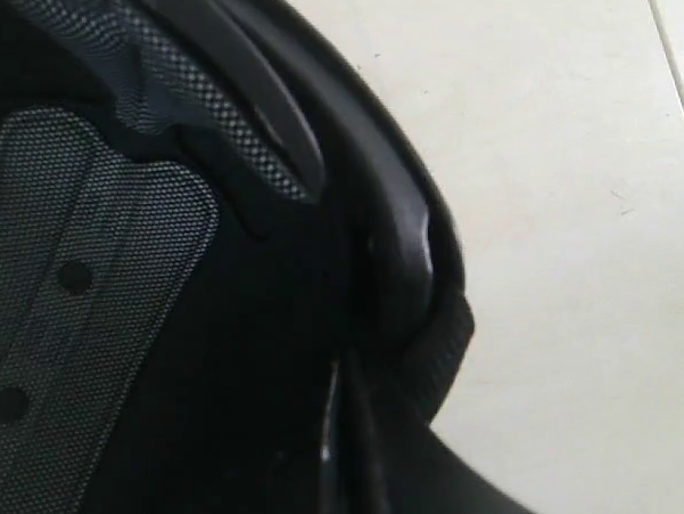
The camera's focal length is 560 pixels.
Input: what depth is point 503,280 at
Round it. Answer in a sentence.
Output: Point 503,280 sits about 30cm away.
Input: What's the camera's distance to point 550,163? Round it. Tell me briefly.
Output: Maybe 32cm.
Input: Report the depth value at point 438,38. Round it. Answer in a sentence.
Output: Its depth is about 31cm.
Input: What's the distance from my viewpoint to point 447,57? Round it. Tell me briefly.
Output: Looks like 31cm.
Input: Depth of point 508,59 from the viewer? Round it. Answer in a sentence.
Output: It's 32cm away.
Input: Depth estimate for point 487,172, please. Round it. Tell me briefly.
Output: Somewhere near 31cm.
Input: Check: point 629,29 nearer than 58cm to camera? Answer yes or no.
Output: yes
